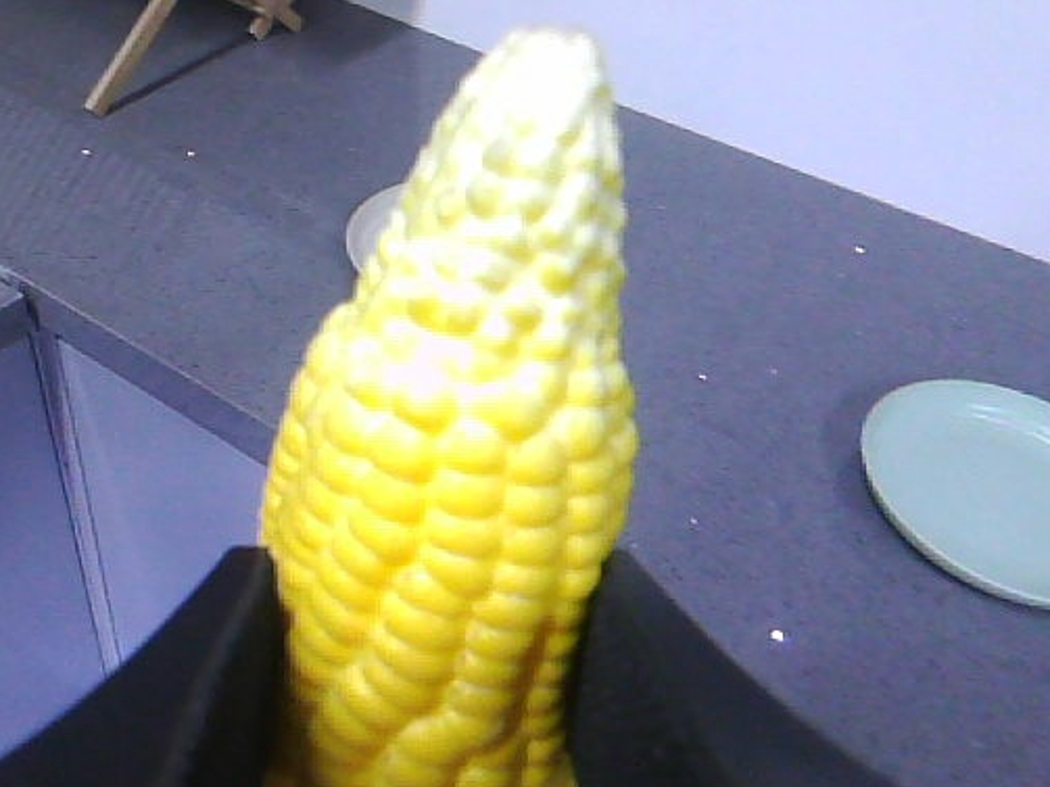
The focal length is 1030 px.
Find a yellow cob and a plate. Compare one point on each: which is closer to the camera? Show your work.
Yellow cob: at (447, 487), depth: about 9.7 cm
Plate: at (982, 470), depth: about 73.0 cm
Compare the depths: 9.7 < 73.0
Answer: yellow cob
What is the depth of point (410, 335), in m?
0.10
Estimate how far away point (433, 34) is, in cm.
120.8
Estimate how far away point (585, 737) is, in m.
0.11
